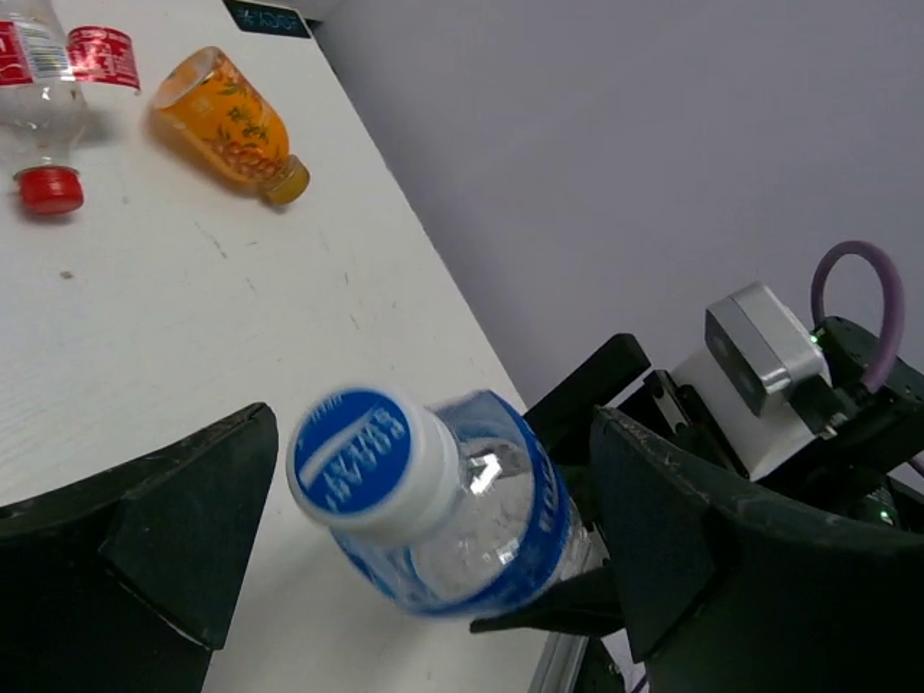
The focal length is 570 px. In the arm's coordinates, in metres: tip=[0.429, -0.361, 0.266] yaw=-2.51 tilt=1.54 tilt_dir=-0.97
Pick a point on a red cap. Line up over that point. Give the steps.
Red cap: pixel (49, 188)
Where the gripper would land: (63, 578)
Offset right in the image ≈ -0.095 m
Offset up in the image ≈ 0.185 m
Image right, in the arm's axes = (cos(yaw), sin(yaw)) = (cos(-2.51), sin(-2.51)) = (-0.807, -0.590)
Image up, in the arm's axes = (-sin(yaw), cos(yaw)) = (0.590, -0.807)
Move = offset right × image right + offset up × image up = -0.095 × (-0.807, -0.590) + 0.185 × (0.590, -0.807) = (0.186, -0.093) m
New position = tip + move = (0.429, -0.361) + (0.186, -0.093) = (0.615, -0.454) m
Length of the move = √(0.186² + (-0.093)²) = 0.208 m
Already lined up (within 0.02 m)? 0.208 ≥ 0.02, so no
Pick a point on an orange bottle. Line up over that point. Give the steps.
Orange bottle: pixel (210, 101)
Where the gripper would land: (63, 578)
Offset right in the image ≈ -0.048 m (measured parallel to the ground, though from here the point appears right of the landing spot)
Offset up in the image ≈ 0.303 m
Image right, in the arm's axes = (cos(yaw), sin(yaw)) = (cos(-2.51), sin(-2.51)) = (-0.807, -0.590)
Image up, in the arm's axes = (-sin(yaw), cos(yaw)) = (0.590, -0.807)
Move = offset right × image right + offset up × image up = -0.048 × (-0.807, -0.590) + 0.303 × (0.590, -0.807) = (0.218, -0.216) m
New position = tip + move = (0.429, -0.361) + (0.218, -0.216) = (0.647, -0.577) m
Length of the move = √(0.218² + (-0.216)²) = 0.307 m
Already lined up (within 0.02 m)? 0.307 ≥ 0.02, so no
